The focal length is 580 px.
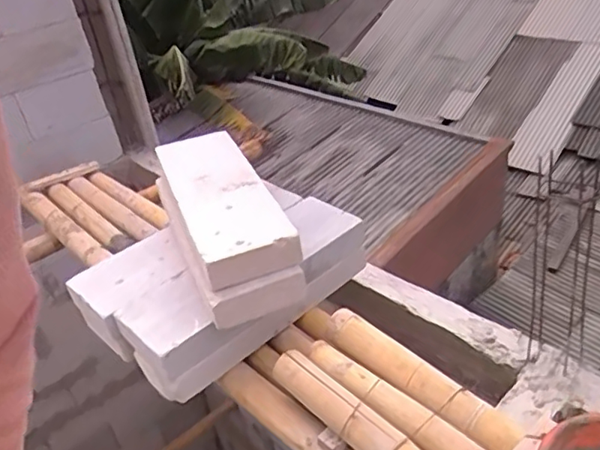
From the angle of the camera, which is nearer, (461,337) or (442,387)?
(442,387)

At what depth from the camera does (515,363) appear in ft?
4.255

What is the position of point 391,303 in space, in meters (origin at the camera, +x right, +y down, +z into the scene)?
(0.245, 0.211, 1.541)

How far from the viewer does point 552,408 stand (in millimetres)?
1170

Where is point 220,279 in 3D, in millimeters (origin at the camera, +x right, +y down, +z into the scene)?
(-153, 106, 1135)

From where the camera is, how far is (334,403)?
1.041 meters

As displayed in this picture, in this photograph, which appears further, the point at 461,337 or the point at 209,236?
the point at 461,337

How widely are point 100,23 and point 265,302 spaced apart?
1676mm

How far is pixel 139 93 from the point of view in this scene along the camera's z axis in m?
2.472

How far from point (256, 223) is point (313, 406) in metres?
0.377

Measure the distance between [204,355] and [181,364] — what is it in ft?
0.150

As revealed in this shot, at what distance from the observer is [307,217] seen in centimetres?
146.6

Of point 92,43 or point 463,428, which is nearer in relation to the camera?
point 463,428

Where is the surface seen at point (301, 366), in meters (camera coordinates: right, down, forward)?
(0.004, 0.270, 1.107)

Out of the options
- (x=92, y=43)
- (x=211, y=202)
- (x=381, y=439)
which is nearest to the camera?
(x=381, y=439)

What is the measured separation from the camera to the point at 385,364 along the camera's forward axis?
111.8 centimetres

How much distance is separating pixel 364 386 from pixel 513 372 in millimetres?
424

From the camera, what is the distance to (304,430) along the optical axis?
1100 mm

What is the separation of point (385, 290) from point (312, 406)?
54.6 cm

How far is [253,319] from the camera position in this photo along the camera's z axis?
47.72 inches

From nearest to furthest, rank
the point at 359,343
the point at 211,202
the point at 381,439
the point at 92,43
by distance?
the point at 381,439, the point at 359,343, the point at 211,202, the point at 92,43

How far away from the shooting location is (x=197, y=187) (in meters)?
1.360

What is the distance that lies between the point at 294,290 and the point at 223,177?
34.4 cm
